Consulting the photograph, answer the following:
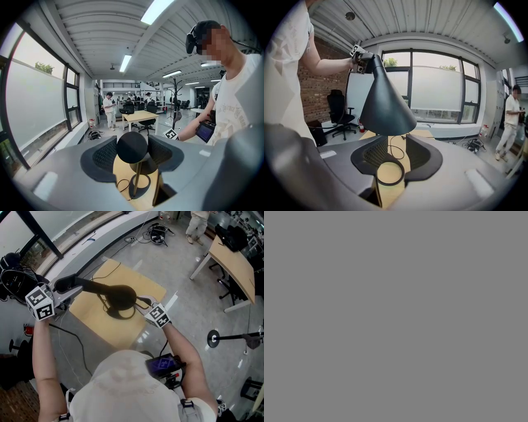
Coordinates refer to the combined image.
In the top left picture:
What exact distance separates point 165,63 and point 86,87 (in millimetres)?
3915

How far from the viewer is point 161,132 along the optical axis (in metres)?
2.146

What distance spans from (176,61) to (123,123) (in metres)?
3.581

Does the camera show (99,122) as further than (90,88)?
Yes

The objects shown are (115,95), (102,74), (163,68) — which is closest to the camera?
(163,68)

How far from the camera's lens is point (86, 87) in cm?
252.5

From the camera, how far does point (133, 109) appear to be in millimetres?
2438

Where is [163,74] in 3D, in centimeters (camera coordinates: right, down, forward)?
(203.9, -200.9, 358.0)

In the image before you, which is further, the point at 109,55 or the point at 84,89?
the point at 84,89

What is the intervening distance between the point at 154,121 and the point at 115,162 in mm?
1842

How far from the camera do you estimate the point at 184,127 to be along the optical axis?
2174 millimetres

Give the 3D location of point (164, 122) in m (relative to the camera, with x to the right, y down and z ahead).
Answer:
(1.729, 0.927, 2.991)

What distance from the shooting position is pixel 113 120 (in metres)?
2.628

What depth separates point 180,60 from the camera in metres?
1.876

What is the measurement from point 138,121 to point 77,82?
2.959 meters

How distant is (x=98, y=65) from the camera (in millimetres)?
2377

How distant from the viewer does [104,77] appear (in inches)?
138.93
